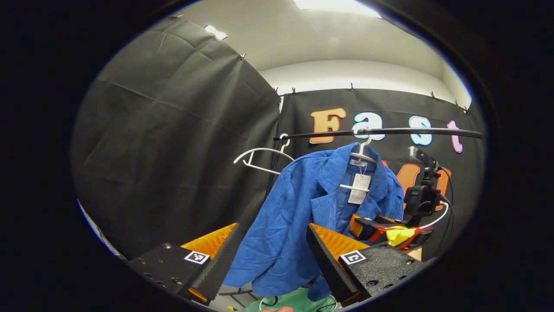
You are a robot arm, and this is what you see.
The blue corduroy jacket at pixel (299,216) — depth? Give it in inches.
11.2

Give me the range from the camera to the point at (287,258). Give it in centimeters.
25.5

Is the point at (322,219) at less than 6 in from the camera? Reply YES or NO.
NO

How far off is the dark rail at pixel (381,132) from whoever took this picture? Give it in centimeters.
28.2

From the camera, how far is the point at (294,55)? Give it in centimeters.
169.4

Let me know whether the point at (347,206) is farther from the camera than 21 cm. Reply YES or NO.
YES

